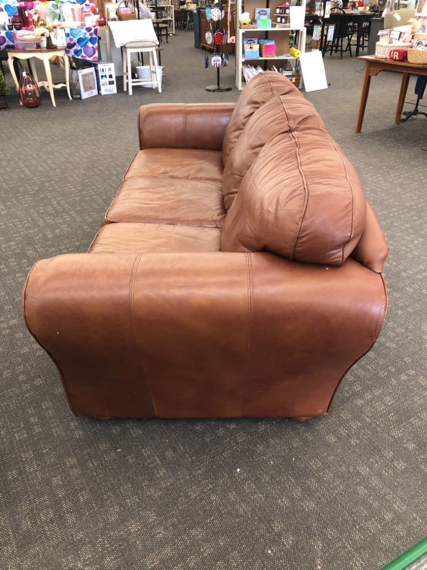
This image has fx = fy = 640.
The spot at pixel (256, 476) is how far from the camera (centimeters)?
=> 207.1 centimeters.
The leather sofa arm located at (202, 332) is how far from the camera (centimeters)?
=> 183.5 centimeters.
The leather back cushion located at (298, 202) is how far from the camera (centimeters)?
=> 176.1 centimeters.
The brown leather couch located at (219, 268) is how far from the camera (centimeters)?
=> 182.8 centimeters.
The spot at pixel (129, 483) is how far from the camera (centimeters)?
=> 205.1 centimeters.
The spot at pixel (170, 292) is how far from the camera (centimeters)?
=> 179.7 centimeters.
